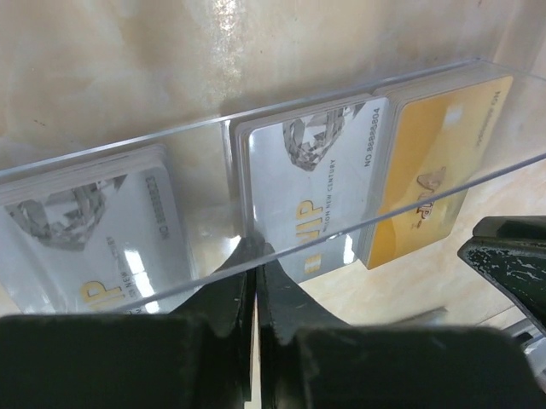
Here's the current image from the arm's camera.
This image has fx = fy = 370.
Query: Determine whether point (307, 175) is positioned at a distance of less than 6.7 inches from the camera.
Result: Yes.
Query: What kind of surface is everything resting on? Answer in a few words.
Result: A shiny beige, marble-like surface
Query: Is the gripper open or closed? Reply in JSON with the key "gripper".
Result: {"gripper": "closed"}
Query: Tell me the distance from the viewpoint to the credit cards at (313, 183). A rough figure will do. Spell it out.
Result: Five inches.
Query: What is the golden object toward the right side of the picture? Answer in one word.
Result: Card
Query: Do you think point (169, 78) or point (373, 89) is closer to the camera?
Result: Point (169, 78).
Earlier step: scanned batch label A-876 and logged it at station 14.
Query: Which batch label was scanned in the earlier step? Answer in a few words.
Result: Batch label A-876
